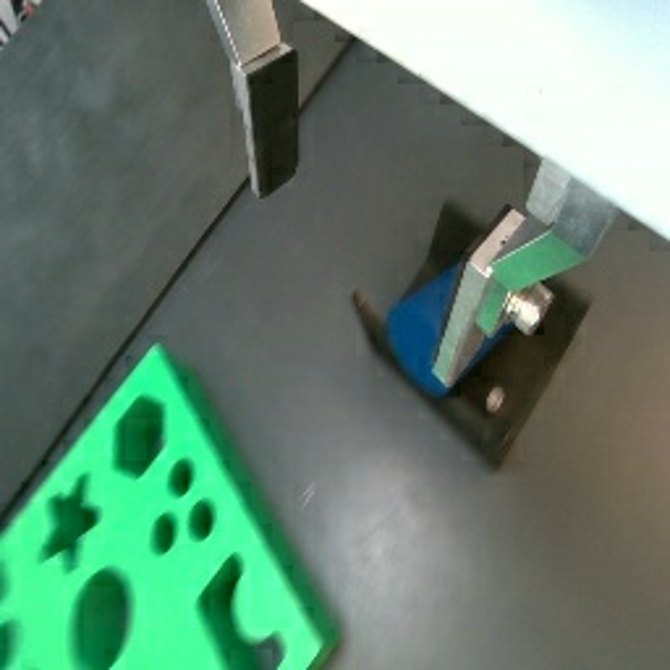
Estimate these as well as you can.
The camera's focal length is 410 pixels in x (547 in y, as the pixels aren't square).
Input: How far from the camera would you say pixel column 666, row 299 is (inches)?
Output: Close to 11.6 inches.
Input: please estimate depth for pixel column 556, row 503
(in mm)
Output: It's 277 millimeters away.
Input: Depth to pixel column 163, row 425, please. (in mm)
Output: 380 millimeters or so.
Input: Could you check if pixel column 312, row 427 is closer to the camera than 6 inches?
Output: nope
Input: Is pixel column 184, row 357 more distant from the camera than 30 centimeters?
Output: yep
